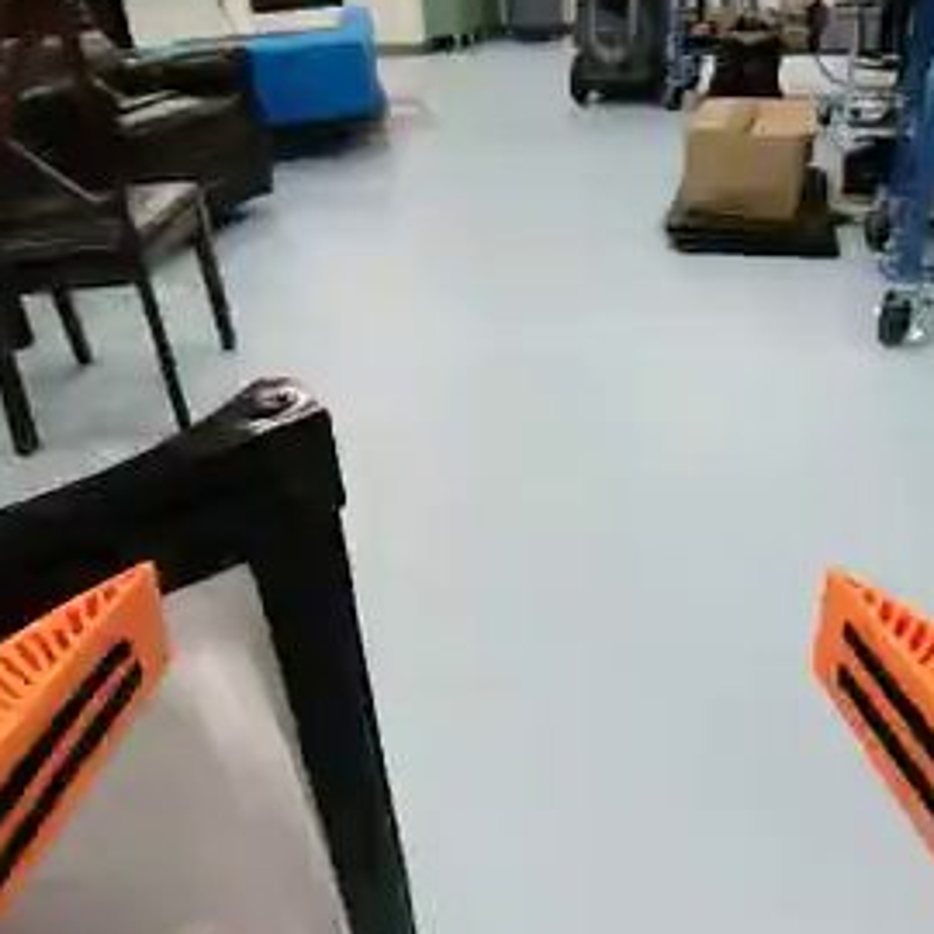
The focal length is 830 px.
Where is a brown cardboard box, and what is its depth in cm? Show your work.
Location: (748, 150)
Edges: (685, 152), (809, 163)
Size in pixels = sqrt((809 - 685)**2 + (163 - 152)**2) = 124 px
Real size ~ 38.5 cm
Depth = focal length * real size / size in pixels = 830 * 38.5 / 124 = 257.7 cm
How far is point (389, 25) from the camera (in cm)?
651.7
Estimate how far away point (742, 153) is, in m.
2.633
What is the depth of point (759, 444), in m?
1.648
